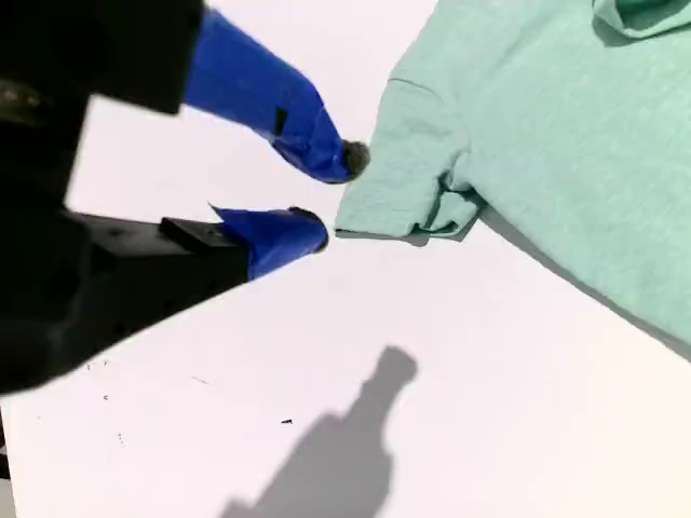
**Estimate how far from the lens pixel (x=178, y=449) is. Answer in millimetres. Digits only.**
221

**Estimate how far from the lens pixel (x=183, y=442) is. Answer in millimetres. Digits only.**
221

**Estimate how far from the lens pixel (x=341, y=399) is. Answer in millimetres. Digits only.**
184

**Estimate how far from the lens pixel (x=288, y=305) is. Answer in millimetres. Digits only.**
227

